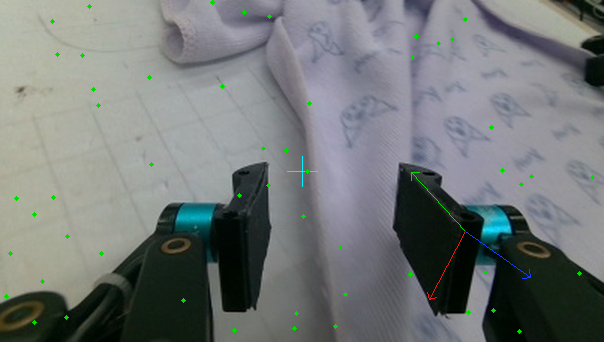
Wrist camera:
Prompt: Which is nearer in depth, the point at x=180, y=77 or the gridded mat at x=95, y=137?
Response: The gridded mat at x=95, y=137.

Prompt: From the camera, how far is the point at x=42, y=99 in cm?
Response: 13cm.

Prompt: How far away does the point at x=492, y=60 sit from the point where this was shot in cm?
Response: 24cm.

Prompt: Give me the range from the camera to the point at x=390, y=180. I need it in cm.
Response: 12cm.

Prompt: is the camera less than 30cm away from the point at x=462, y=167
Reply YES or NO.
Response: YES.

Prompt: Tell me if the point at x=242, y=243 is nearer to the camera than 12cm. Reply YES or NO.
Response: YES.

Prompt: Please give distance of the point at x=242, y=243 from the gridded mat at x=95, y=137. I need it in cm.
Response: 9cm.

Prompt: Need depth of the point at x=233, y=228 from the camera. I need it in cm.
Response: 7cm.

